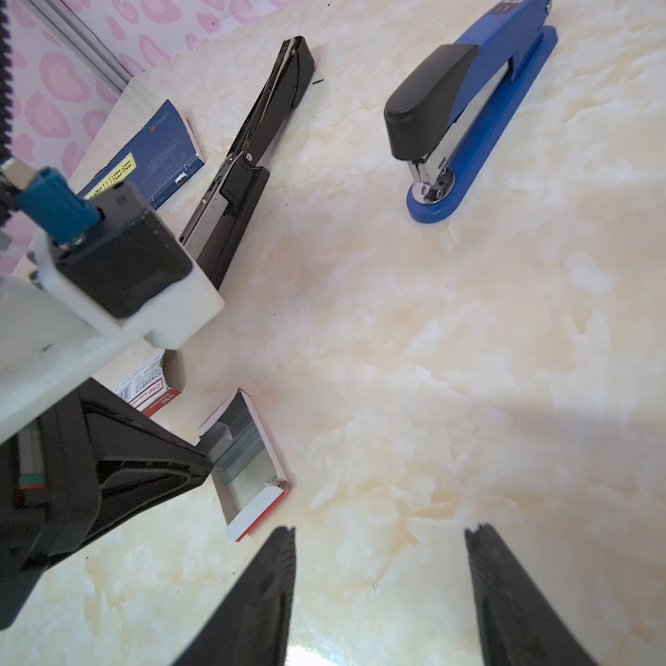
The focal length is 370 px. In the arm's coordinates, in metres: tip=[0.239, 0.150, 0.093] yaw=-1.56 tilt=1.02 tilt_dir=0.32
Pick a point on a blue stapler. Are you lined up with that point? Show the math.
Blue stapler: pixel (478, 98)
Going straight down, the gripper lands at: (462, 543)
Offset right in the picture ≈ 0.042 m
Offset up in the picture ≈ 0.225 m
Picture right, in the arm's axes = (cos(yaw), sin(yaw)) = (cos(-1.56), sin(-1.56)) = (0.011, -1.000)
Picture up, in the arm's axes = (-sin(yaw), cos(yaw)) = (1.000, 0.011)
Move = offset right × picture right + offset up × picture up = 0.042 × (0.011, -1.000) + 0.225 × (1.000, 0.011) = (0.225, -0.040) m
Target = tip + move = (0.239, 0.150) + (0.225, -0.040) = (0.464, 0.110) m
Distance to move = √(0.225² + (-0.040)²) = 0.229 m
Lined up (within 0.02 m)? 0.229 ≥ 0.02, so no
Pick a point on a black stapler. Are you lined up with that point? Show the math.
Black stapler: pixel (253, 156)
Going straight down, the gripper lands at: (462, 543)
Offset right in the picture ≈ -0.152 m
Offset up in the picture ≈ 0.289 m
Picture right, in the arm's axes = (cos(yaw), sin(yaw)) = (cos(-1.56), sin(-1.56)) = (0.011, -1.000)
Picture up, in the arm's axes = (-sin(yaw), cos(yaw)) = (1.000, 0.011)
Move = offset right × picture right + offset up × picture up = -0.152 × (0.011, -1.000) + 0.289 × (1.000, 0.011) = (0.287, 0.155) m
Target = tip + move = (0.239, 0.150) + (0.287, 0.155) = (0.526, 0.305) m
Distance to move = √(0.287² + 0.155²) = 0.326 m
Lined up (within 0.02 m)? 0.326 ≥ 0.02, so no
